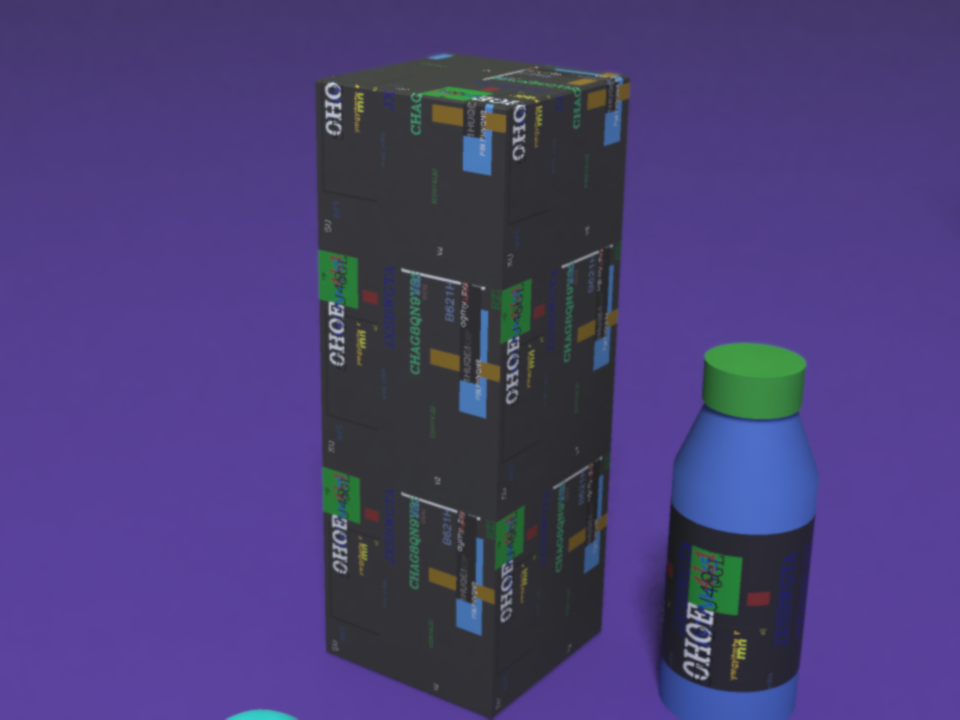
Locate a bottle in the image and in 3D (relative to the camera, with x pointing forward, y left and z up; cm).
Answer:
[739,542], at (45.3, -7.7, -5.4)

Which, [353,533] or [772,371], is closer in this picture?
[772,371]

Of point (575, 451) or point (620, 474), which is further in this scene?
point (620, 474)

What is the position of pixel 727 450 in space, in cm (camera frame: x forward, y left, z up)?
(45.1, -7.3, -2.7)

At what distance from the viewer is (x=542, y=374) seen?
460mm

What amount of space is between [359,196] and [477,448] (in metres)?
0.08

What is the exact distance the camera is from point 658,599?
55.6 cm

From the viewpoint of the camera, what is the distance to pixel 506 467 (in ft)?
1.49

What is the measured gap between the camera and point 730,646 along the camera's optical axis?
1.527 feet

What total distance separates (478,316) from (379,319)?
0.04m

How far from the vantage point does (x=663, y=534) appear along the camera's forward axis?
1.985ft

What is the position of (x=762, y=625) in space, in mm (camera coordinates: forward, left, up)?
(463, -86, -81)

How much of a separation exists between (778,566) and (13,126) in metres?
1.03

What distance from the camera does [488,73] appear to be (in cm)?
46.5

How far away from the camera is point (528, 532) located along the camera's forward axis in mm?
474

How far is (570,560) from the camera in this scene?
19.74 inches

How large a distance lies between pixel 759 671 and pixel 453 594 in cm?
9.7

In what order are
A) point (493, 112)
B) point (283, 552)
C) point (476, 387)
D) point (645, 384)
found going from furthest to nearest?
point (645, 384)
point (283, 552)
point (476, 387)
point (493, 112)
